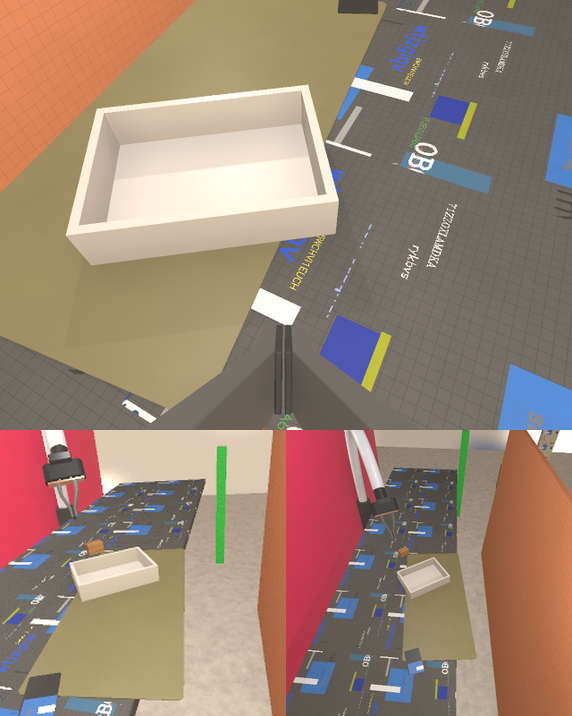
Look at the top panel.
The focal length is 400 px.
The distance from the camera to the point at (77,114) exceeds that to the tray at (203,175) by 44.1 cm.
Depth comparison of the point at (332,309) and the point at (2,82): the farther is the point at (2,82).
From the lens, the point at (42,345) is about 28.4 cm away.
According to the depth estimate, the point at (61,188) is 37.2 cm from the camera.
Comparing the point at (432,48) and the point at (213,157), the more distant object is the point at (432,48).
